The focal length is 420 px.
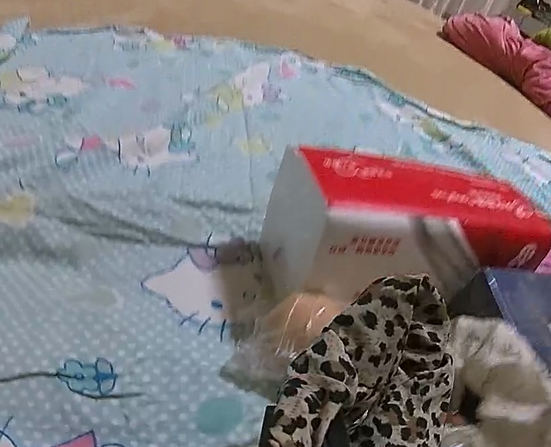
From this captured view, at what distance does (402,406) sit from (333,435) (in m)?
0.037

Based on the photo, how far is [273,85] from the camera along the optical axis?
47.9 cm

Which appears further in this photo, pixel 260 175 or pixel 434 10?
pixel 434 10

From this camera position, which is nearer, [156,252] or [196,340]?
[196,340]

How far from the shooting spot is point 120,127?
34.2 cm

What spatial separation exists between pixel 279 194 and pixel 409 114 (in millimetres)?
360

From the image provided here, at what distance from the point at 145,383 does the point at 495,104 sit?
0.857 meters

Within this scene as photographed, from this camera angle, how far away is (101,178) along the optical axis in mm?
281

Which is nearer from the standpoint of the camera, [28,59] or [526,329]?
[526,329]

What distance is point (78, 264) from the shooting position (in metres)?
0.235

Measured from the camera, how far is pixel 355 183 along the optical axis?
21.5cm

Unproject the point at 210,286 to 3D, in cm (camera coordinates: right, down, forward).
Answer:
(-3.8, 3.7, 24.5)

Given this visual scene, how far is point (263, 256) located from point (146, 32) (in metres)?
0.400

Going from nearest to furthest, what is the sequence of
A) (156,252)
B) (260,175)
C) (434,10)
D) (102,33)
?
(156,252), (260,175), (102,33), (434,10)

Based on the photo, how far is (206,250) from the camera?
265 millimetres

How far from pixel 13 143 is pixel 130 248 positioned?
0.157 meters

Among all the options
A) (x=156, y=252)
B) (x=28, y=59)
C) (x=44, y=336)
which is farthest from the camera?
(x=28, y=59)

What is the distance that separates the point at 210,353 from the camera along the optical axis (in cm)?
20.5

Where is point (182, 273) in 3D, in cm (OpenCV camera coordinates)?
(-5.6, 2.9, 24.7)

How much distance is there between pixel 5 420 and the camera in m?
0.147

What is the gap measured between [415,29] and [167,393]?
4.000 ft

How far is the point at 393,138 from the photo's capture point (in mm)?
471

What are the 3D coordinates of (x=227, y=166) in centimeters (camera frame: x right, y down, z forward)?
(-3.9, -4.7, 33.9)
